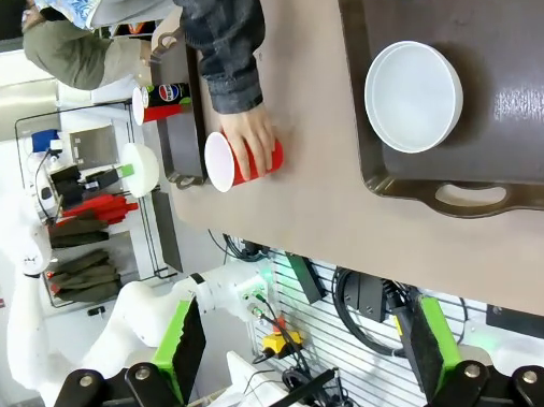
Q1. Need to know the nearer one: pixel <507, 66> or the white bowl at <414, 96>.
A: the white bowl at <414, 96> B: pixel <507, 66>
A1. B

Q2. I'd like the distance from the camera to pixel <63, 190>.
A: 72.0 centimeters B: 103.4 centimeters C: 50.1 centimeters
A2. A

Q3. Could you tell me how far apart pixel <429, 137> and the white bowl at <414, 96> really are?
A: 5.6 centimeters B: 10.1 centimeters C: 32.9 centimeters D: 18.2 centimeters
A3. A

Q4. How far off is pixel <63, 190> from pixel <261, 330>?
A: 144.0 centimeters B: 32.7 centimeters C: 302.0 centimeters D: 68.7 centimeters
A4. D

